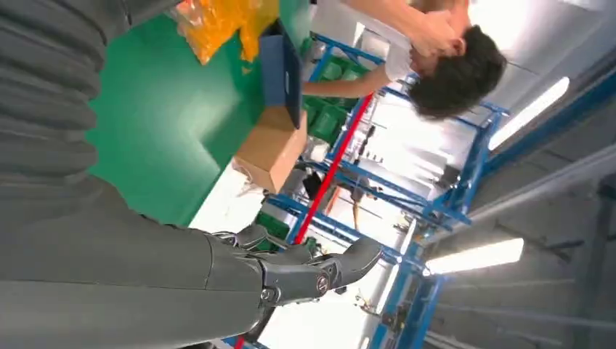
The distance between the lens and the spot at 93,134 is 41.0 centimetres.
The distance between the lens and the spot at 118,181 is 49.6 centimetres.
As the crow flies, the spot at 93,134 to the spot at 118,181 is 10.8 centimetres.
